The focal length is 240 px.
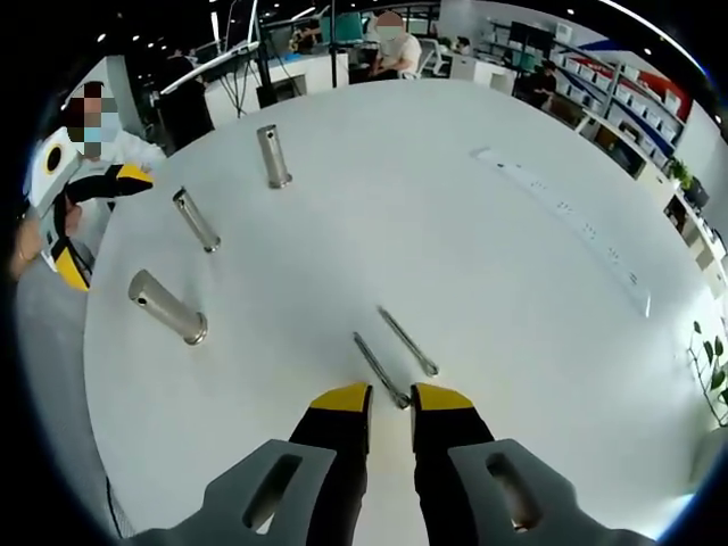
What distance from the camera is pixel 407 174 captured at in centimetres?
23.1

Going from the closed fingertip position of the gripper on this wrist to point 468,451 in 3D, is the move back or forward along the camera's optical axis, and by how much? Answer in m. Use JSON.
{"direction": "back", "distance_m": 0.079}

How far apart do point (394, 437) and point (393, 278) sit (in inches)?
4.00

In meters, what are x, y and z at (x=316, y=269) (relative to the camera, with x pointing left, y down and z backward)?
(0.044, -0.006, -0.167)

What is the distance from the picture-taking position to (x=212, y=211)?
0.208 metres

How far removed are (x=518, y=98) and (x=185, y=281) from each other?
168.91 inches

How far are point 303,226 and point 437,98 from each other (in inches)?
18.43

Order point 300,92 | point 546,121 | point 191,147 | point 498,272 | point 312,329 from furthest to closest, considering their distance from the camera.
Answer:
point 300,92 > point 546,121 > point 191,147 > point 498,272 > point 312,329

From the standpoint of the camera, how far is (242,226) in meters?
0.192

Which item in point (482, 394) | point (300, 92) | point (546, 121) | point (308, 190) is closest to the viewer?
point (482, 394)

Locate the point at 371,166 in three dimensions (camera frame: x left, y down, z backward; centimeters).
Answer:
(0.8, -11.9, -23.9)

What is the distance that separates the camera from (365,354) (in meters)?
0.135

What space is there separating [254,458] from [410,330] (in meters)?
0.112

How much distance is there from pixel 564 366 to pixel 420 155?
25.9 cm

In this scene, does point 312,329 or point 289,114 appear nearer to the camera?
point 312,329

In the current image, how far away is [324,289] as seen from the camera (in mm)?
158

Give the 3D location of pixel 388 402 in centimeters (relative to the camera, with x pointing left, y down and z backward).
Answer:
(-0.5, 6.8, -12.0)

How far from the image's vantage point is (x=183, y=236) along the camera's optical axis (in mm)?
190

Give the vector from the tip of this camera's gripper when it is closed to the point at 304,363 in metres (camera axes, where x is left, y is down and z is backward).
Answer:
(0.048, -0.011, -0.006)

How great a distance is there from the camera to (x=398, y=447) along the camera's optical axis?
0.106 meters

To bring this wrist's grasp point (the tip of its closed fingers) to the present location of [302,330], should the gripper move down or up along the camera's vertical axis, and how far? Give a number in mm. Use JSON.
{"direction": "up", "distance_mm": 29}

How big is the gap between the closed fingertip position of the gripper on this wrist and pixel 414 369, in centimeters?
2.0

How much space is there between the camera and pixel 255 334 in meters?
0.139

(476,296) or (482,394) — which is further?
(476,296)

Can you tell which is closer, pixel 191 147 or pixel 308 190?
pixel 308 190

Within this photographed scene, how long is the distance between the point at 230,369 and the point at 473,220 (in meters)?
0.221

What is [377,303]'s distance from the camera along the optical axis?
0.153 meters
